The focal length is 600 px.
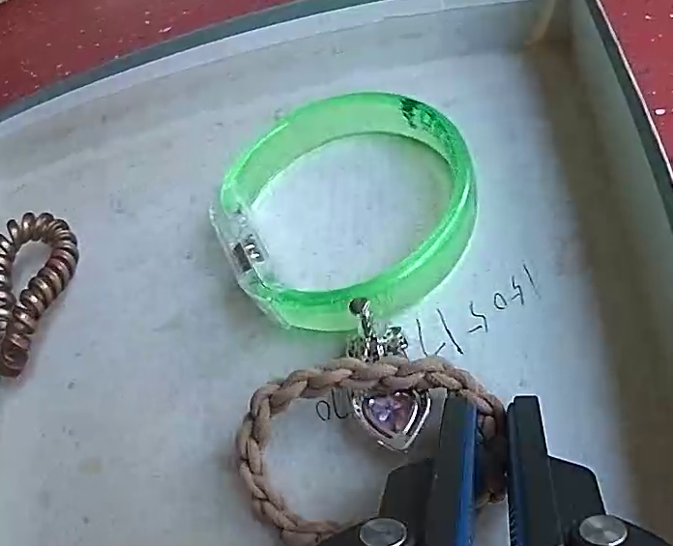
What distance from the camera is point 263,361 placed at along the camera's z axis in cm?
15.6

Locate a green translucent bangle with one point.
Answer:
(347,208)

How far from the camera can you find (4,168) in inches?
9.60

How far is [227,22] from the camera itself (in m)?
0.191

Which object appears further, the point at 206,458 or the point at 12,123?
the point at 12,123

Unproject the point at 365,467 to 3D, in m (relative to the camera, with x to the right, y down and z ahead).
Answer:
(0.005, 0.045, 0.133)

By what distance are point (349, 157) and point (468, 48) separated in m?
0.056

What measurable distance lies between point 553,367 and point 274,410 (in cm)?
6.7

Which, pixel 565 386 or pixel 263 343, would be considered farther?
pixel 263 343

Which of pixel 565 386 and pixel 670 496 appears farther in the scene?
pixel 565 386

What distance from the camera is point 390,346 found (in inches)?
5.58

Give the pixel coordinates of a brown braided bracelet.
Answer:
(270,459)

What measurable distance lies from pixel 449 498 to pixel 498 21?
15.4 centimetres

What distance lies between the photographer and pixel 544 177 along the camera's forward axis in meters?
0.157

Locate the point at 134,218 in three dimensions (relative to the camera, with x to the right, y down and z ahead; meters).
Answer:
(-0.072, -0.018, 0.201)

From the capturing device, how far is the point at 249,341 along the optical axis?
0.527ft

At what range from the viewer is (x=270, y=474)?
5.51 inches

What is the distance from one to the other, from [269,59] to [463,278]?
0.107m

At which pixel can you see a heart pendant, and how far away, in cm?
(391, 420), 13.3 cm

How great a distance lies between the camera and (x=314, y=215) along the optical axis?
0.571 feet
